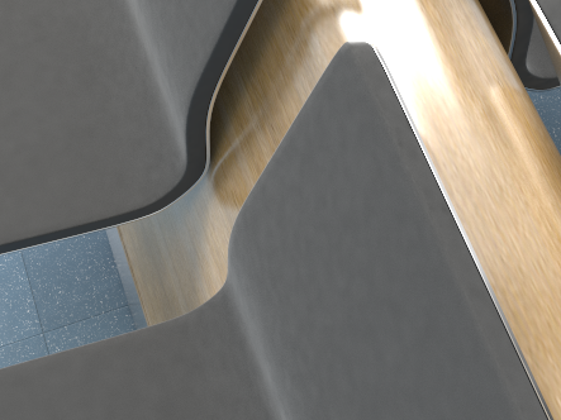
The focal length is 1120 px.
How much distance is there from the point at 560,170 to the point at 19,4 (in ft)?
2.91

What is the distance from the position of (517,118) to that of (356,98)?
0.20 meters

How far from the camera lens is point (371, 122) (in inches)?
38.1

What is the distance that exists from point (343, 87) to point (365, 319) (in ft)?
0.69

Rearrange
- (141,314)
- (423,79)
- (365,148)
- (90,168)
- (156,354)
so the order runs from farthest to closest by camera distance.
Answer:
(141,314), (90,168), (156,354), (423,79), (365,148)

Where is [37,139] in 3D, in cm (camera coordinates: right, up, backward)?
(-33, 9, -153)

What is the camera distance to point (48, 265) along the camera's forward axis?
188cm

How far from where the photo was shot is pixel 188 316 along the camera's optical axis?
4.66 feet

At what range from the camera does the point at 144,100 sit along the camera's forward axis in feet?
5.02

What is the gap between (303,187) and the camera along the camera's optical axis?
1087 mm

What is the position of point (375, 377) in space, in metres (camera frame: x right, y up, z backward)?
(0.09, -0.15, -1.01)

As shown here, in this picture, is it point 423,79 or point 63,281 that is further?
point 63,281

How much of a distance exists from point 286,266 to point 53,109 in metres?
0.56

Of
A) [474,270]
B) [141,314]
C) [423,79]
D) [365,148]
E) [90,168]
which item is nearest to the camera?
[474,270]

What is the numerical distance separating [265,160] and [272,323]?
220 mm

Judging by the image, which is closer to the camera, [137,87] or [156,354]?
[156,354]

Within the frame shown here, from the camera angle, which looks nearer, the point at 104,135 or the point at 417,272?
the point at 417,272

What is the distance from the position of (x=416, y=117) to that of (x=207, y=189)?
0.47m

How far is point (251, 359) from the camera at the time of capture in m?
1.33

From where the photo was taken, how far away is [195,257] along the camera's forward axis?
1.56m

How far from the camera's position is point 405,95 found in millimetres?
1093

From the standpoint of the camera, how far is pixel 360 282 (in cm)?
101

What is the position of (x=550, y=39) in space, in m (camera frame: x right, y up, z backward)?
(0.25, 0.16, -1.02)
